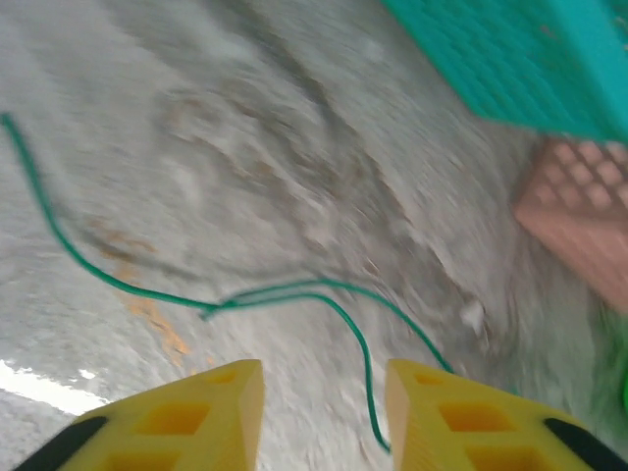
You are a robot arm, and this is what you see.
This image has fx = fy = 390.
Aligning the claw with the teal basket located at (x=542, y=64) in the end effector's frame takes 82 mm to the right and 68 mm up.
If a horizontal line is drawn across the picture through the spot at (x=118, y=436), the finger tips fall above it.
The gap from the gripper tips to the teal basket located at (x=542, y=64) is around 140 mm.
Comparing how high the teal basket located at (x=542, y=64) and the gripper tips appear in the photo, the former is higher.
